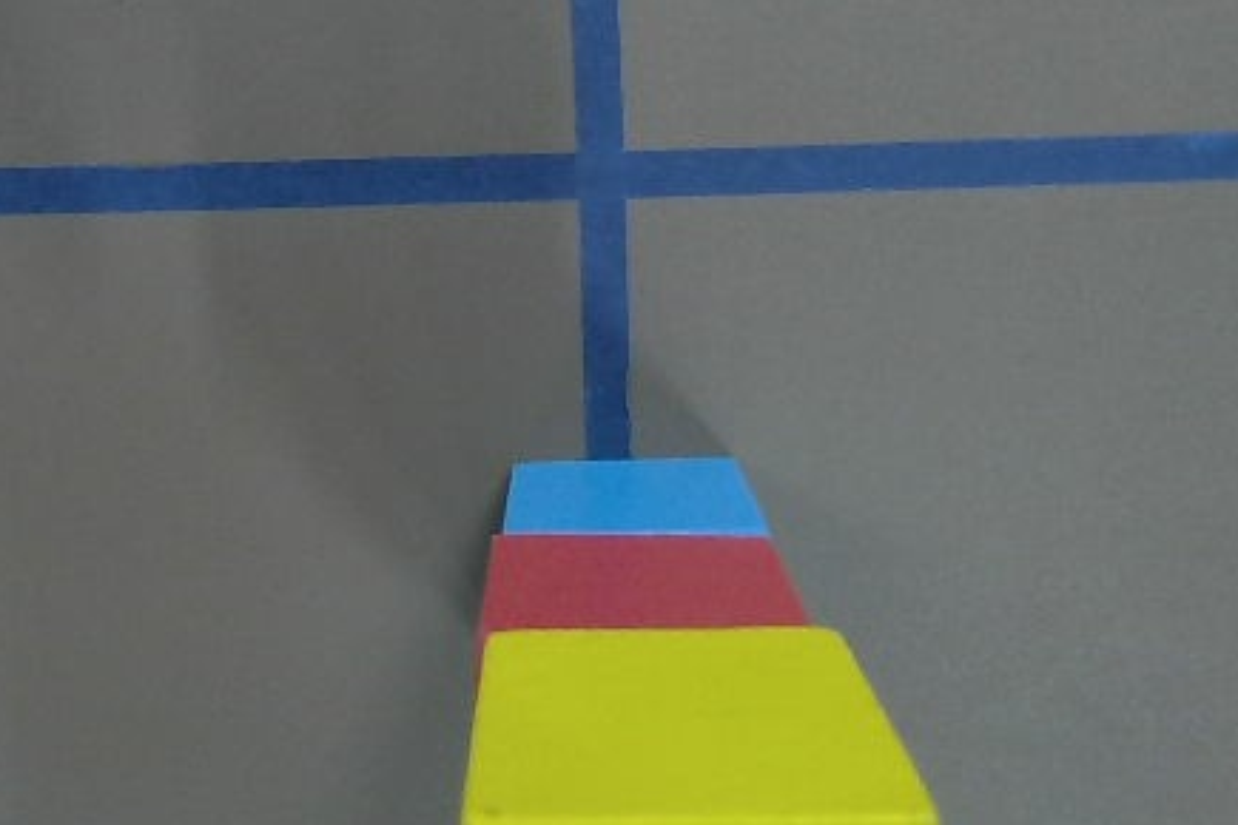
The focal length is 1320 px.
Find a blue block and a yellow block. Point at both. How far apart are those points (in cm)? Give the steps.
Blue block: pixel (636, 493), depth ≈ 26.0 cm
Yellow block: pixel (667, 778), depth ≈ 14.3 cm
Offset across the image ≈ 0.9 cm
Depth offset = 26.0 − 14.3 = 11.7 cm
Distance = √(offset across the image² + depth offset²) = √(0.9² + 11.7²) = 11.7 cm
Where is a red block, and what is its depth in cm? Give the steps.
Location: (547, 578)
Edge pixels: (486, 593), (784, 569)
Apparent span = √((784 − 486)² + (593 − 569)²) = 299 px
Real span ≈ 4.9 cm
Distance from the camera = focal length × real span ÷ apparent span = 1320 × 4.9 ÷ 299 = 21.6 cm
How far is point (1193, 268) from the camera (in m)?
0.281
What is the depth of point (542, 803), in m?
0.138
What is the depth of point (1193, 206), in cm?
27.9
